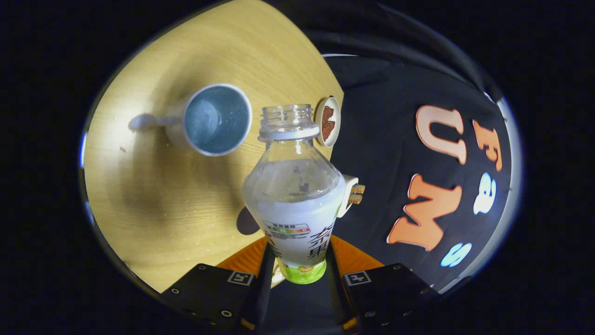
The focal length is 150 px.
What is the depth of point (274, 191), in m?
0.07
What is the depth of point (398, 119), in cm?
56.2
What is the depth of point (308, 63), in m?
0.38
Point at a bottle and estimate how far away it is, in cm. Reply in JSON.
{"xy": [294, 183], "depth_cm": 7.5}
